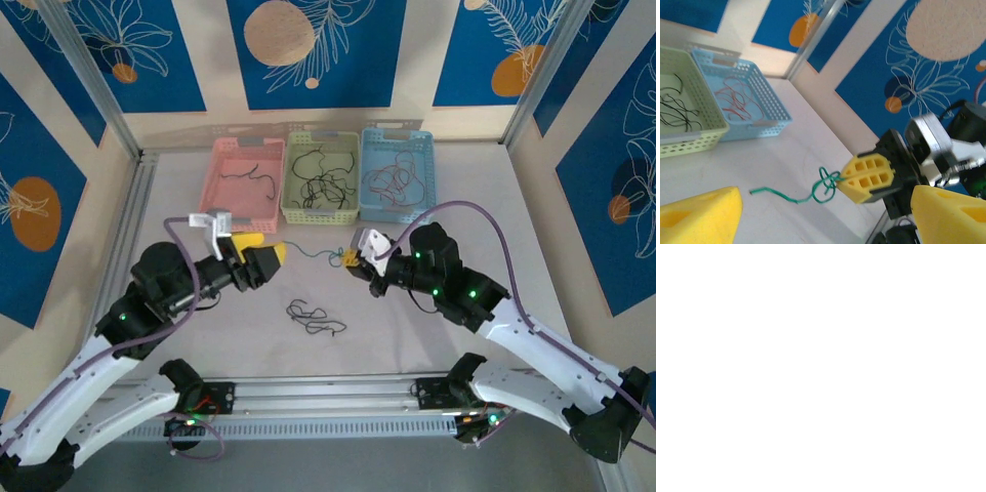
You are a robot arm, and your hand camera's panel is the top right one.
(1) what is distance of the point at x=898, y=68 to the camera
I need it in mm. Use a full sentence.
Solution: The z-distance from the camera to the point at x=898, y=68 is 730 mm.
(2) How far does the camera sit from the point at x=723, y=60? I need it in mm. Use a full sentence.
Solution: Looking through the camera, the point at x=723, y=60 is about 637 mm away.
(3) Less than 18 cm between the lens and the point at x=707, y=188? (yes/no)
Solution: no
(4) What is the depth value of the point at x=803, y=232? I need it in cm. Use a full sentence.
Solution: The estimated depth of the point at x=803, y=232 from the camera is 45.9 cm.
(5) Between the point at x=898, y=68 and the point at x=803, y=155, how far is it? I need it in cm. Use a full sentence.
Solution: A straight line from the point at x=803, y=155 to the point at x=898, y=68 would be 46.2 cm long.
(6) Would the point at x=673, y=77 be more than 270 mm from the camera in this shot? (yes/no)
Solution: yes
